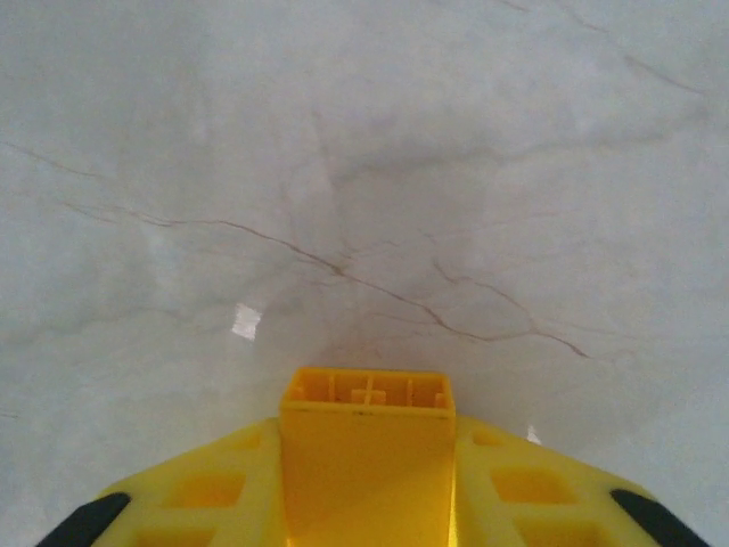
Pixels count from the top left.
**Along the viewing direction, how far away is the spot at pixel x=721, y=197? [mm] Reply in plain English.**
Depth: 79 millimetres.

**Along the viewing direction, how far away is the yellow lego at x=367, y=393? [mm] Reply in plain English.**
Depth: 83 millimetres.

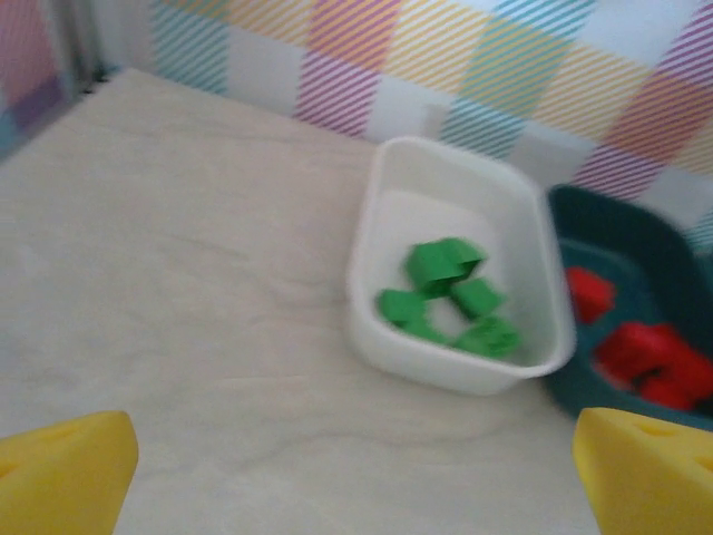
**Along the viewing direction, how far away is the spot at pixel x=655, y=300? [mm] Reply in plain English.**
Depth: 446 millimetres.

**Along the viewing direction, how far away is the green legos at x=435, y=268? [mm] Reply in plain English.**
Depth: 368 millimetres.

